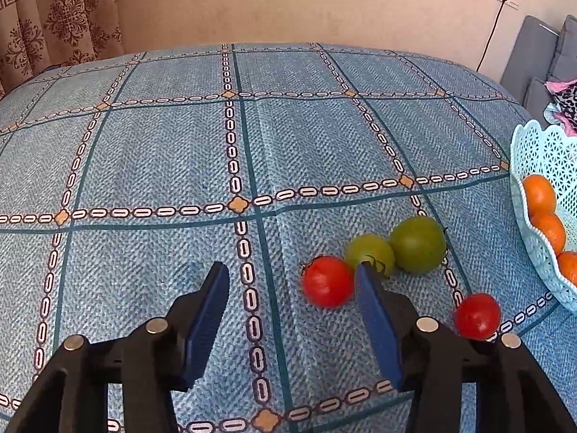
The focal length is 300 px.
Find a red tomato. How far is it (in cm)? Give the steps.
Location: (328, 277)
Opposite edges: (327, 255), (327, 308)
Apparent span = 308 - 255 = 53 px
Actual span: about 2.7 cm
Distance = focal length * actual span / apparent span = 300 * 2.7 / 53 = 15.3 cm
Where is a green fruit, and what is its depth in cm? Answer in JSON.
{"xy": [419, 243], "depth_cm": 15.2}
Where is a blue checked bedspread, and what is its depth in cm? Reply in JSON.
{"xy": [94, 197], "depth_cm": 17.1}
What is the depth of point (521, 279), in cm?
16.3
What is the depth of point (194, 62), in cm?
32.1
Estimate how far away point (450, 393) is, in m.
0.049
